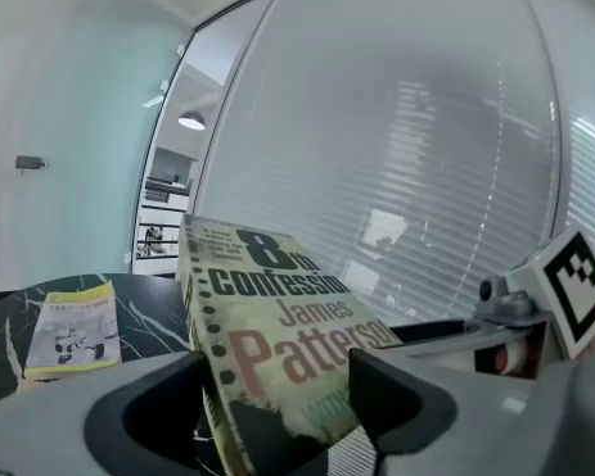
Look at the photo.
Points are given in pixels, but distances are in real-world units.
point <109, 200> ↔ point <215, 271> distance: 160.0cm
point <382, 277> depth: 43.3cm
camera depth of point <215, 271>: 13.2cm
